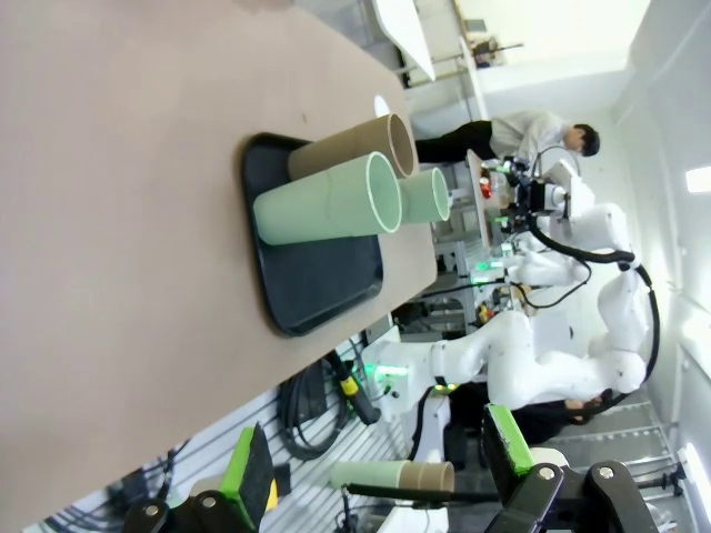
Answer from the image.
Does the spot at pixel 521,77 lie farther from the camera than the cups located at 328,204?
yes

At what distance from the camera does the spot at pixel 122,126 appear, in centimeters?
31.2 centimeters

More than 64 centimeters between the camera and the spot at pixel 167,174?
no

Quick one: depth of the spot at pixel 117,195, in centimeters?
30.6 centimeters

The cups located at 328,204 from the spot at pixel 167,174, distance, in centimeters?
16.6 centimeters

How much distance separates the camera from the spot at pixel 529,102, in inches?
154.2 inches

